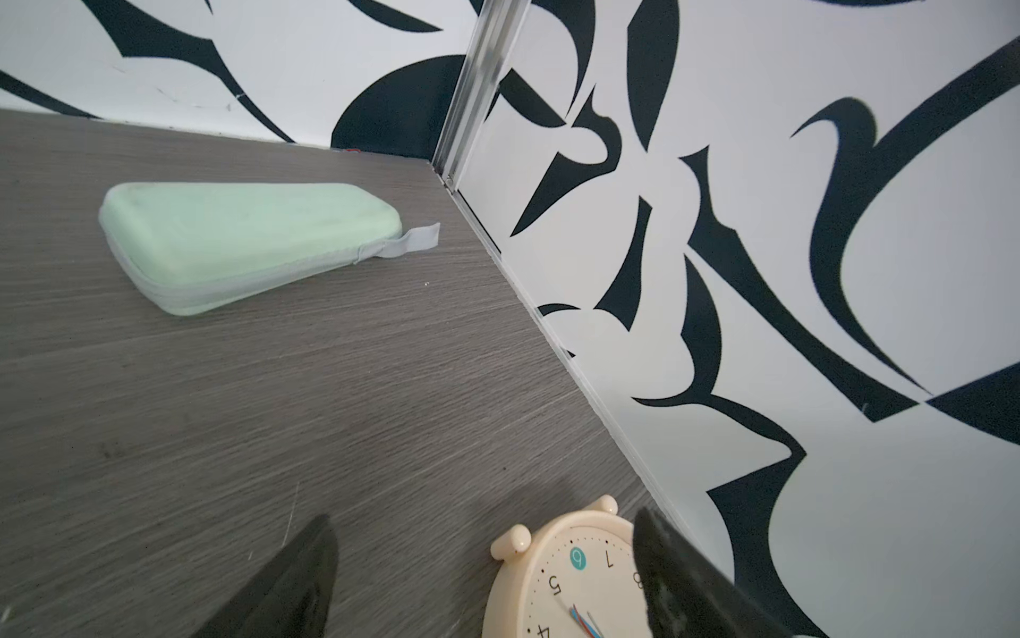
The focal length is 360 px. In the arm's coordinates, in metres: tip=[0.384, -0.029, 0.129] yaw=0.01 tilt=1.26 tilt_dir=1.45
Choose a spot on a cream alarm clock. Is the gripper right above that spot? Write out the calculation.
Cream alarm clock: pixel (569, 574)
Going straight down, the gripper lands at: (400, 599)
Gap right in the image ~ 0.079 m
Gap up in the image ~ 0.008 m
Image right, in the arm's axes = (cos(yaw), sin(yaw)) = (cos(0.01), sin(0.01)) = (1.000, 0.010)
Image up, in the arm's axes = (-sin(yaw), cos(yaw)) = (-0.010, 1.000)
Move = gap right * image right + gap up * image up = 0.079 * (1.000, 0.010) + 0.008 * (-0.010, 1.000) = (0.079, 0.009) m
Goal = tip + move = (0.384, -0.029) + (0.079, 0.009) = (0.463, -0.020) m
Length of the move = sqrt(0.079**2 + 0.009**2) = 0.080 m
Lined up (within 0.02 m)? 0.080 >= 0.02, so no
